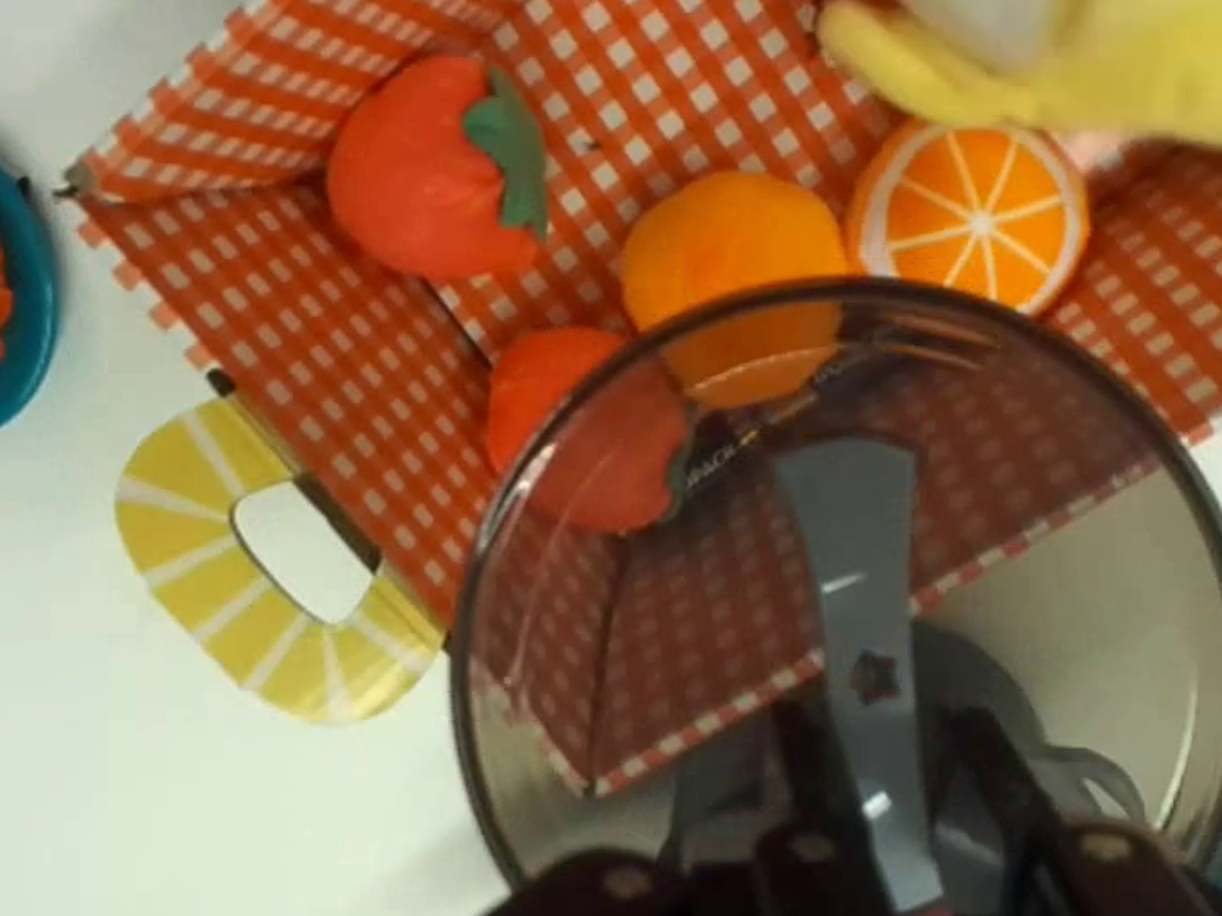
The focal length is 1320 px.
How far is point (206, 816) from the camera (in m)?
0.439
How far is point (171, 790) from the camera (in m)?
0.435
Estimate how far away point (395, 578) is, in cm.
28.8
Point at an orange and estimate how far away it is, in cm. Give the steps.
Position in the image: (965, 220)
Endpoints: (861, 179), (1088, 237)
Size in the image = sqrt((1088 - 861)**2 + (237 - 179)**2) = 234 px
Physical size ~ 5.3 cm
Depth = focal length * physical size / size in the image = 1320 * 5.3 / 234 = 29.9 cm
